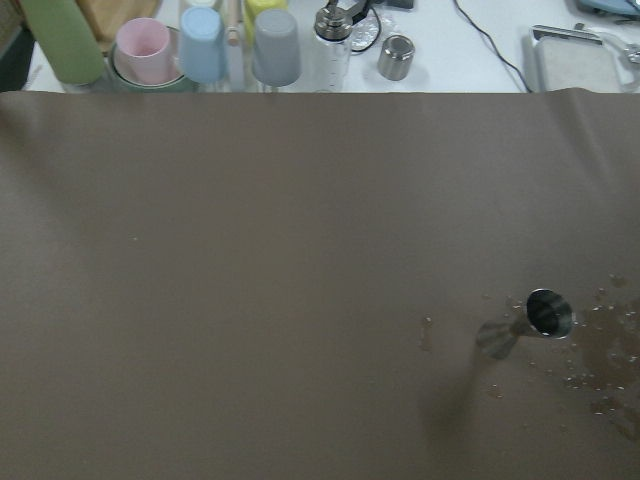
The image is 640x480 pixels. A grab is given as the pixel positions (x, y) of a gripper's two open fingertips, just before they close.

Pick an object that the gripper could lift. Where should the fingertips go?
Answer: [[522, 289], [567, 343]]

